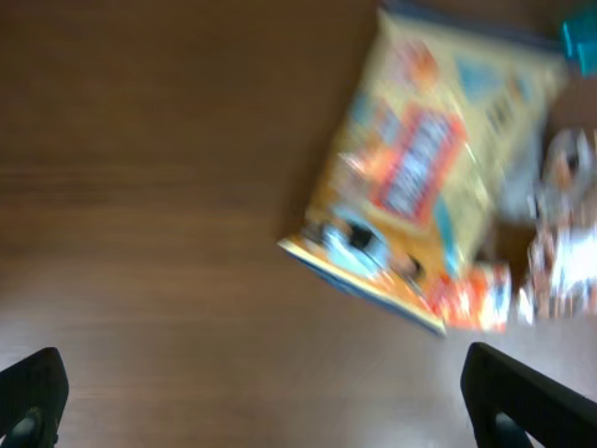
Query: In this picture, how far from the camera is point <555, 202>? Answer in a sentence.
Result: I'd say 34.8 cm.
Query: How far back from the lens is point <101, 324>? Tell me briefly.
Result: 33.5 cm.
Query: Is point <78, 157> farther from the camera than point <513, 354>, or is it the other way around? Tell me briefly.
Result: Probably point <513, 354>.
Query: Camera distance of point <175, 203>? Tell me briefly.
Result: Around 33.3 cm.
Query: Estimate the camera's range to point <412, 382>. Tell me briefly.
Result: Depth: 37.9 cm.
